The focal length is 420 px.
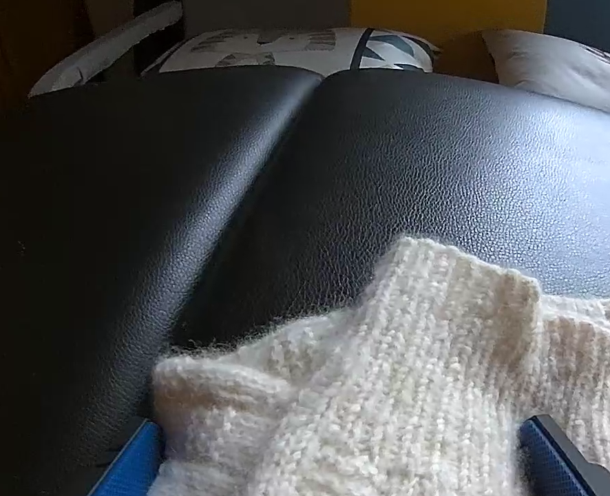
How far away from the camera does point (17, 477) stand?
0.118 m

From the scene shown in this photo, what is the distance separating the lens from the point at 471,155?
0.769 ft

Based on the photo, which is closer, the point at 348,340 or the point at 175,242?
the point at 348,340

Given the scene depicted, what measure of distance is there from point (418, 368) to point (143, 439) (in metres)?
0.071

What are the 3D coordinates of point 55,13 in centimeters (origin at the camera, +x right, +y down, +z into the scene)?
(-77.4, -73.9, 99.7)

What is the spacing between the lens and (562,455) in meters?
0.074

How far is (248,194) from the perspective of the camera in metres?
0.224

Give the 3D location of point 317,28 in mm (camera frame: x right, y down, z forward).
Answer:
(17, -404, 707)

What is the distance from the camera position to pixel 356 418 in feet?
0.290

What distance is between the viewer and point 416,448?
8.4 centimetres

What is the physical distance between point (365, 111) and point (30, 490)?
282 millimetres

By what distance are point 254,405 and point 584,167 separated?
24.4 centimetres

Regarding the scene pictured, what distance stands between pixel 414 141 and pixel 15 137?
0.370m

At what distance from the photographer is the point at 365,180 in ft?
0.730

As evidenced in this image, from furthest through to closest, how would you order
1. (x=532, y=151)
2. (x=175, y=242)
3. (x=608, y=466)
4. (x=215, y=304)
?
(x=532, y=151) > (x=175, y=242) > (x=215, y=304) > (x=608, y=466)

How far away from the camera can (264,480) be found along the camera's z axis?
0.079m

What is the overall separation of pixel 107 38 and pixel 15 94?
53.7cm

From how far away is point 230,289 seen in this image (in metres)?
0.177

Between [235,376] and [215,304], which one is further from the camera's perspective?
[215,304]

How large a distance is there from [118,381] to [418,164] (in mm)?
186

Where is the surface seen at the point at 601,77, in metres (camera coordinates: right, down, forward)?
(0.459, -0.288, 0.516)

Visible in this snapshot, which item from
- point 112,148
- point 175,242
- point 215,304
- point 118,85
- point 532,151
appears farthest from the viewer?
point 118,85
